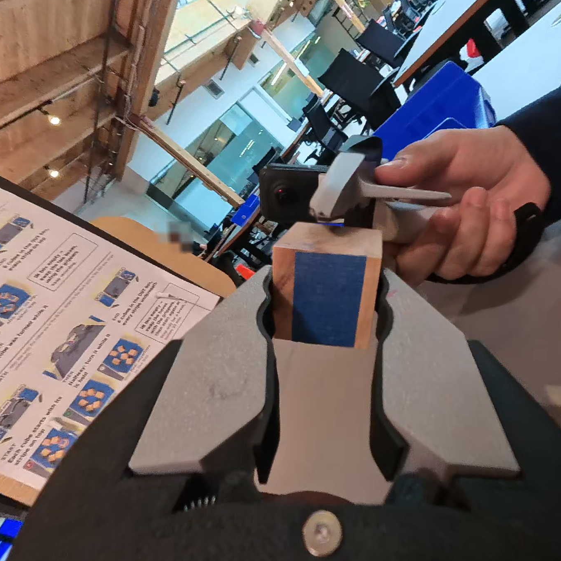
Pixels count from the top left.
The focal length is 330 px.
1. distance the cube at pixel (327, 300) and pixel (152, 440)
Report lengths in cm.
Roughly 7.3 centimeters in a straight line.
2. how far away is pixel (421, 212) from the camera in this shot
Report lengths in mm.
It's roughly 201 millimeters from the lens.
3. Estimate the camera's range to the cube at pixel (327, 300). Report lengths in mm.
It's 123 millimeters away.
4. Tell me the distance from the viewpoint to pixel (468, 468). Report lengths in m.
0.056 meters or so.
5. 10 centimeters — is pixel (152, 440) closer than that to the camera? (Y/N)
Y
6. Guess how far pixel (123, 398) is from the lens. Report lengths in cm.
Roughly 8.0 centimeters from the viewpoint.
